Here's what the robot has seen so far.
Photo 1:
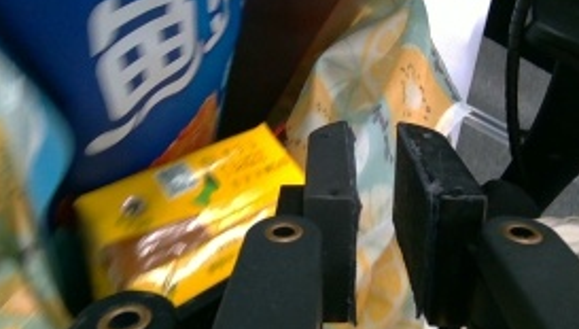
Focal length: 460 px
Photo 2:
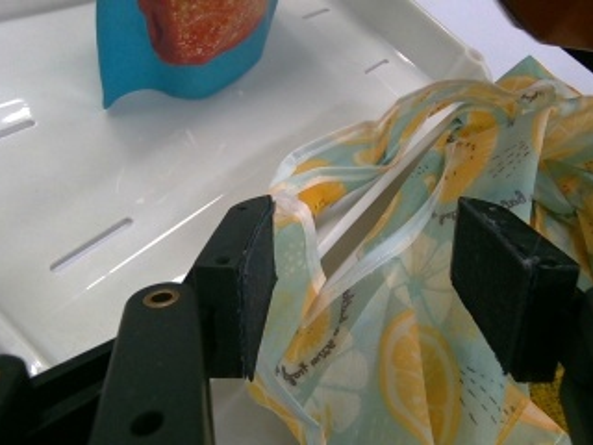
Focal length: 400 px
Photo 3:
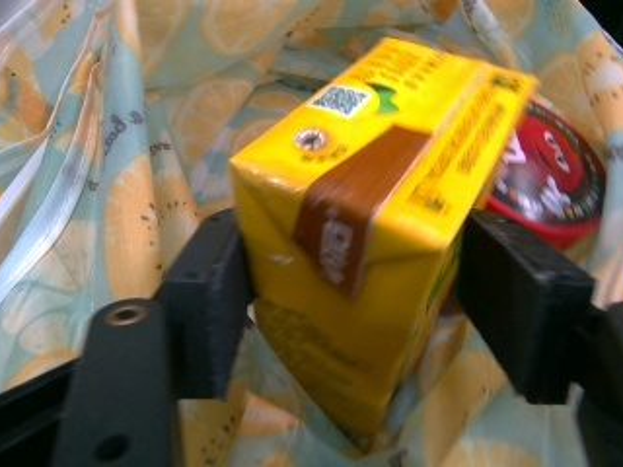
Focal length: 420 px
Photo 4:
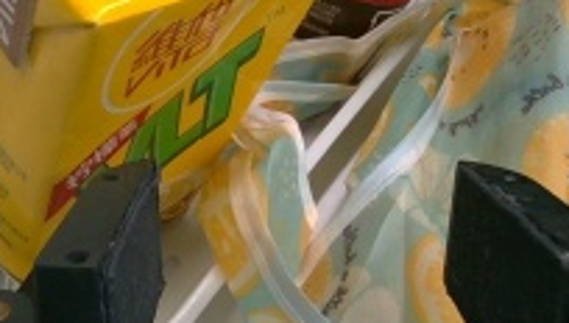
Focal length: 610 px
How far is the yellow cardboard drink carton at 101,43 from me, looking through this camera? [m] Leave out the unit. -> 0.086
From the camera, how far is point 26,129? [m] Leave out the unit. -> 0.104
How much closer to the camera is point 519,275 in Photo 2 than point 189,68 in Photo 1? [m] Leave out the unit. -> 0.063
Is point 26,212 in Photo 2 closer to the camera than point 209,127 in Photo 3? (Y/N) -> Y
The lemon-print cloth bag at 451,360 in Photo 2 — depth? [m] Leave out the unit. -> 0.124
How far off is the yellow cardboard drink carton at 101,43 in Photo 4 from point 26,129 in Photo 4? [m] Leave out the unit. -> 0.028
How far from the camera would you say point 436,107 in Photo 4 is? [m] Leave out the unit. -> 0.201
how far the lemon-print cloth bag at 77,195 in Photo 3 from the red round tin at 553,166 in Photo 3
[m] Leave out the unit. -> 0.153
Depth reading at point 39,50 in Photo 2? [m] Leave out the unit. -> 0.208
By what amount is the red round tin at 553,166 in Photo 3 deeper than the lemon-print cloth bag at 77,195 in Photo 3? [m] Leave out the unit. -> 0.026
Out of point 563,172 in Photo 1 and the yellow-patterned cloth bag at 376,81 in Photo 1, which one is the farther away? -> point 563,172 in Photo 1
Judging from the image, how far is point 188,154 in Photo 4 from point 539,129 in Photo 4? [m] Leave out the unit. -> 0.096
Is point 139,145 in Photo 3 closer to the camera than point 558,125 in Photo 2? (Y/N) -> Y
